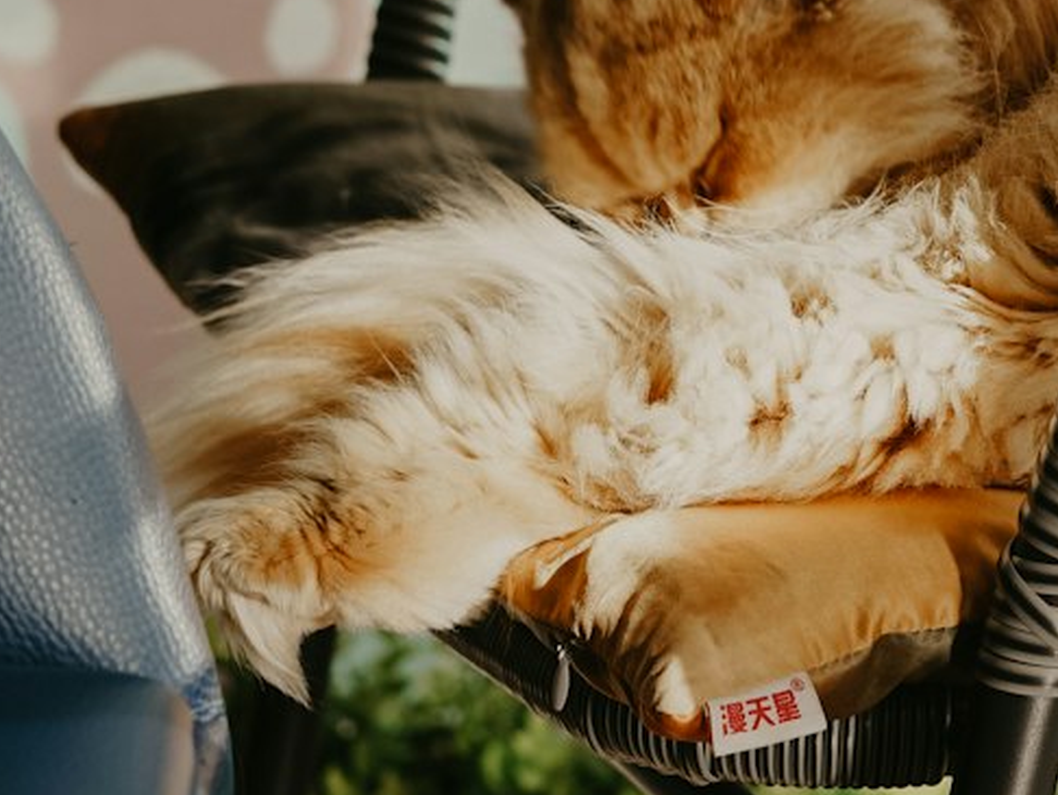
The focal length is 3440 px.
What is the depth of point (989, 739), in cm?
85.4
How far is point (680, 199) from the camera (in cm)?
101.1
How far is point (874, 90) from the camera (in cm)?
98.8
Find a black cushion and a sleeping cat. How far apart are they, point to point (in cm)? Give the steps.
Black cushion: pixel (286, 166), depth ≈ 109.0 cm
Sleeping cat: pixel (926, 170), depth ≈ 97.5 cm
Difference in the image plane ≈ 20.6 cm
Depth difference = 109.0 − 97.5 = 11.5 cm
Distance = √(difference in the image plane² + depth difference²) = √(20.6² + 11.5²) = 23.6 cm
